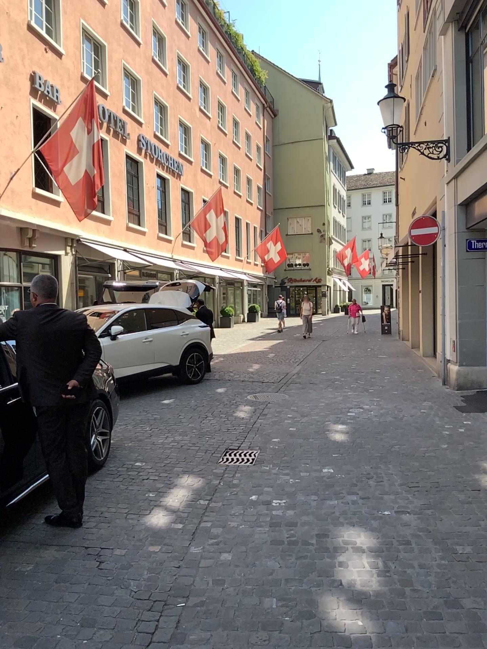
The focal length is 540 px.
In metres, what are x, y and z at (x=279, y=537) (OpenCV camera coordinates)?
(0.23, 1.46, 3.68)

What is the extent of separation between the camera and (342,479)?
4.77 metres

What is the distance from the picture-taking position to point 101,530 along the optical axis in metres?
3.85

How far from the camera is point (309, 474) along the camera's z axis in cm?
497

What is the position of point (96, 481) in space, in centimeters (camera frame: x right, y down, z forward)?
(-134, 144, 489)

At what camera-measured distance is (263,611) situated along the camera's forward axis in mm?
2807

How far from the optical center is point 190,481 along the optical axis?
4863mm

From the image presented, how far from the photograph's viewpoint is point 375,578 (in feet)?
10.1

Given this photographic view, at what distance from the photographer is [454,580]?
3002mm

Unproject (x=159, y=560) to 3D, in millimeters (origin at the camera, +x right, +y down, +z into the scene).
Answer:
(-528, 1483, 3379)

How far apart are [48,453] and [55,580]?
1.05 meters

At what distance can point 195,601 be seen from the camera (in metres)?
2.92

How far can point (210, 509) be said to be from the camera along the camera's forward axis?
4215 mm

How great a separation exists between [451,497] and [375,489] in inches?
23.1
